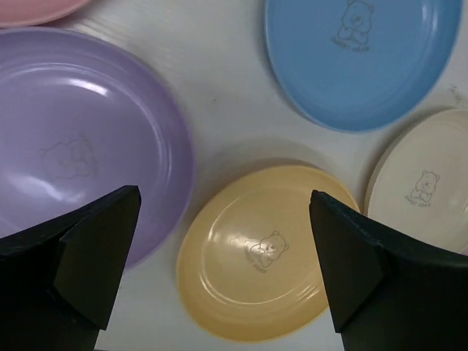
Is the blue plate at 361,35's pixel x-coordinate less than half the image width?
no

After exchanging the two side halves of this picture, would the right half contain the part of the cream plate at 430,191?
no

